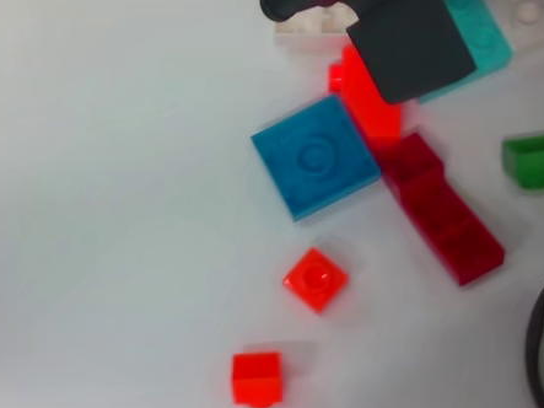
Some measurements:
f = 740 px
(1) Which piece, left or right, would the blue block at x=316, y=155 land in if the picture were sliced top to bottom at a point between the blue block at x=316, y=155 and the green block at x=528, y=157?
Solution: left
(2) Seen from the camera, is the motion right or left when the hand shifts sideways from where the blue block at x=316, y=155 is to where the green block at x=528, y=157 is?
Solution: right
